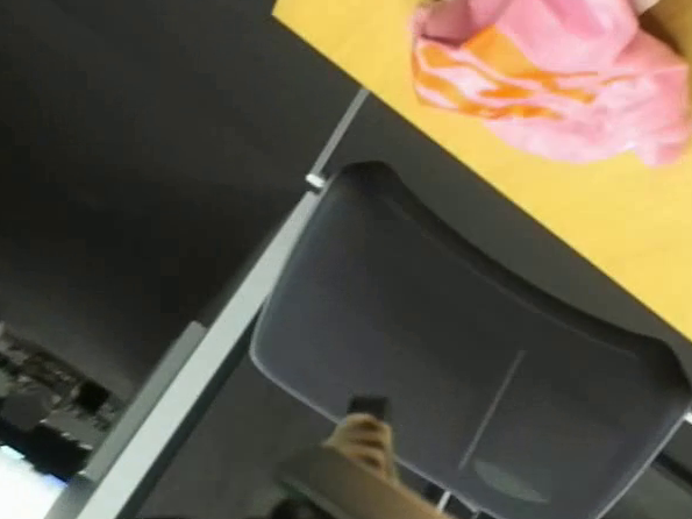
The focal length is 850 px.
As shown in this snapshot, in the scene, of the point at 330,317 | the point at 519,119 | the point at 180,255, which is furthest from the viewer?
the point at 180,255

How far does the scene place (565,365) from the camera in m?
1.03

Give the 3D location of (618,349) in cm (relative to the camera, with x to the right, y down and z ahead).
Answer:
(34.0, 11.2, 102.9)

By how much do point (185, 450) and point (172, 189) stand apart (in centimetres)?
136.1

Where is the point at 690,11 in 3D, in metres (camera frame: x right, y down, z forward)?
(0.207, -0.150, 0.499)

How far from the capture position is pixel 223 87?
9.936 ft

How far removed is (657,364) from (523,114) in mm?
593

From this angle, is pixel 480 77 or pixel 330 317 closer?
pixel 480 77

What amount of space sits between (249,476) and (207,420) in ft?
0.85

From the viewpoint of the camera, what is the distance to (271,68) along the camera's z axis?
274.3 centimetres

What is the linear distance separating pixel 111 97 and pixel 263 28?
119.6 centimetres

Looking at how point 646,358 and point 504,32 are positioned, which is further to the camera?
point 646,358

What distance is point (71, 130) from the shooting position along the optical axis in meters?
4.12

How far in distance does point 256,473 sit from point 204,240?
1.47 m

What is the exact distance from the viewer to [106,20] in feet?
10.14

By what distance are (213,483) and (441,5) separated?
287.8 cm

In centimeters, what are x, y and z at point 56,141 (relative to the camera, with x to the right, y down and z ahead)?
(-135.2, -55.2, 432.3)

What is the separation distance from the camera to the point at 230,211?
3.90 metres

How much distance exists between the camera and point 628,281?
0.79 metres

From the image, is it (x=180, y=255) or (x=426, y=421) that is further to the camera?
(x=180, y=255)

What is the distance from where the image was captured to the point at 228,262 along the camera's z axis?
4.42 m

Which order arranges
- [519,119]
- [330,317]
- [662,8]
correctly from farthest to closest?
1. [330,317]
2. [519,119]
3. [662,8]

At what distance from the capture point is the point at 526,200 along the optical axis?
30.23 inches
